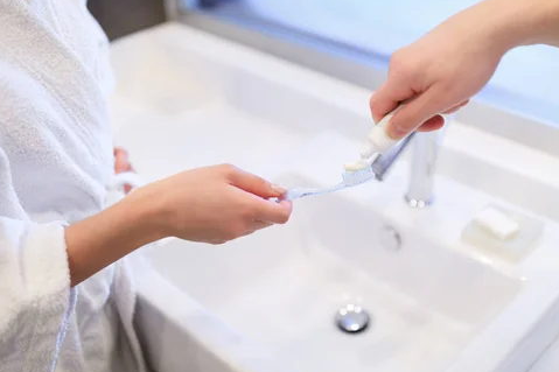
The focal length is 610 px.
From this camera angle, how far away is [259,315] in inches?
36.4

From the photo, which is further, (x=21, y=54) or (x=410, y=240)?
(x=410, y=240)

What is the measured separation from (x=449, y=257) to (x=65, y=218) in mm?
500

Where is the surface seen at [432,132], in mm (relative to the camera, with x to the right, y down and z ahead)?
(201, -70, 802)

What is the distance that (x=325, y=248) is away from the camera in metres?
1.02

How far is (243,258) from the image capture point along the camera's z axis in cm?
97

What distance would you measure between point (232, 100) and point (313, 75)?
0.20 meters

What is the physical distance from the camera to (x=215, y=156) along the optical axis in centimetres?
113

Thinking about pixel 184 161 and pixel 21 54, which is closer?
pixel 21 54

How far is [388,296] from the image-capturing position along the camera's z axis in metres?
0.94

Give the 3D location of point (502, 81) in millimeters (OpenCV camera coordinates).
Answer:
(359, -169, 983)

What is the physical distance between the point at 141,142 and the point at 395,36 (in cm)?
52

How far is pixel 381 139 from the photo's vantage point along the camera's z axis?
64cm

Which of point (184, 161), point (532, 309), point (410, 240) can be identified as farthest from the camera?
point (184, 161)

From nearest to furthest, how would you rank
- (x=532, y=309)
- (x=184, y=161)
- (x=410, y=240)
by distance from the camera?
(x=532, y=309)
(x=410, y=240)
(x=184, y=161)

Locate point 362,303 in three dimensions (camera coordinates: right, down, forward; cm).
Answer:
(13, 18, 95)

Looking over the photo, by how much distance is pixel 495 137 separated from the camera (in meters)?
0.97

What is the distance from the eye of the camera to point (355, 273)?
98cm

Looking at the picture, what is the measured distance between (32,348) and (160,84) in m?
0.90

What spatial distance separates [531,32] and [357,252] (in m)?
0.49

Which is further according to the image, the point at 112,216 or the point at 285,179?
the point at 285,179

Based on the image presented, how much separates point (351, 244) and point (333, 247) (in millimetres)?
43

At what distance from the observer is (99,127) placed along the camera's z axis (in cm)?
76
